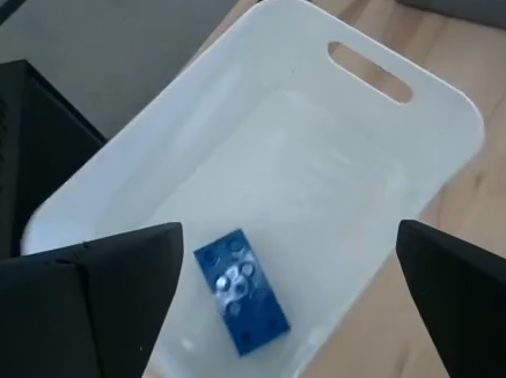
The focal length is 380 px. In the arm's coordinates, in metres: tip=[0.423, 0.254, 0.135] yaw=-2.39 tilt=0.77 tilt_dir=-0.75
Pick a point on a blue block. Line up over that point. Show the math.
Blue block: at (242, 291)
Going straight down, the gripper lands at: (289, 291)
Error right in the picture ≈ -0.028 m
Error up in the picture ≈ -0.002 m
Picture right, in the arm's axes = (cos(yaw), sin(yaw)) = (cos(-2.39), sin(-2.39)) = (-0.731, -0.683)
Picture up, in the arm's axes = (-sin(yaw), cos(yaw)) = (0.683, -0.731)
Move = error right × picture right + error up × picture up = -0.028 × (-0.731, -0.683) + (-0.002) × (0.683, -0.731) = (0.019, 0.021) m
Goal = tip + move = (0.423, 0.254) + (0.019, 0.021) = (0.442, 0.275) m
Distance to move = √(0.019² + 0.021²) = 0.028 m
Lined up to begin with (within 0.02 m)? 0.028 ≥ 0.02, so no
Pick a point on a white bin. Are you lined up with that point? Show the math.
White bin: at (438, 89)
Going straight down, the gripper lands at: (289, 291)
Error right in the picture ≈ 0.078 m
Error up in the picture ≈ 0.086 m
Picture right, in the arm's axes = (cos(yaw), sin(yaw)) = (cos(-2.39), sin(-2.39)) = (-0.731, -0.683)
Picture up, in the arm's axes = (-sin(yaw), cos(yaw)) = (0.683, -0.731)
Move = error right × picture right + error up × picture up = 0.078 × (-0.731, -0.683) + 0.086 × (0.683, -0.731) = (0.002, -0.116) m
Goal = tip + move = (0.423, 0.254) + (0.002, -0.116) = (0.425, 0.138) m
Distance to move = √(0.002² + (-0.116)²) = 0.116 m
Lined up (within 0.02 m)? 0.116 ≥ 0.02, so no
